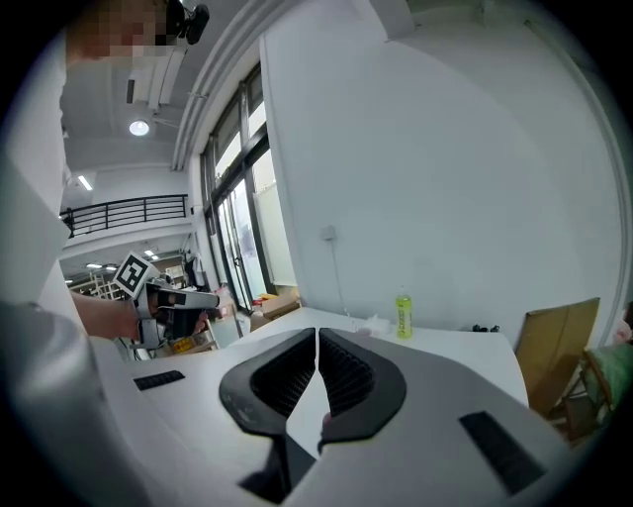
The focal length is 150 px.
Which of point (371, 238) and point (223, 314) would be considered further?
point (223, 314)

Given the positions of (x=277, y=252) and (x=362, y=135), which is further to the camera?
(x=277, y=252)

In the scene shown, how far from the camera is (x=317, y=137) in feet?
2.67

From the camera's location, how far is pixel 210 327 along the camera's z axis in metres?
0.93

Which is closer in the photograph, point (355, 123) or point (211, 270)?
point (355, 123)

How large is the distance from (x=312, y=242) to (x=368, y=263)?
0.39 metres

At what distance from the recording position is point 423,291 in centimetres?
62.4

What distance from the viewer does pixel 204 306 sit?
0.714 feet

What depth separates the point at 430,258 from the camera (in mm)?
588

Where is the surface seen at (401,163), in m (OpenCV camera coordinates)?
(0.392, -0.423, 0.590)

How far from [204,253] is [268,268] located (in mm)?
2557

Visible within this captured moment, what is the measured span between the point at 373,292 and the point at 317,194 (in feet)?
2.20

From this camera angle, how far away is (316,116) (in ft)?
2.58

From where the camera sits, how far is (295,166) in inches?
37.84

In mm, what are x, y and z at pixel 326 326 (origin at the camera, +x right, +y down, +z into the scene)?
(49, 386, 749)

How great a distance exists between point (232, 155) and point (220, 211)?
3.732ft

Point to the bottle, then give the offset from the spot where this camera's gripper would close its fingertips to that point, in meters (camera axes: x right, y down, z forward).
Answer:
(404, 318), offset (0.332, 0.191, 0.387)

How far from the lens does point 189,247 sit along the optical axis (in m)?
3.97
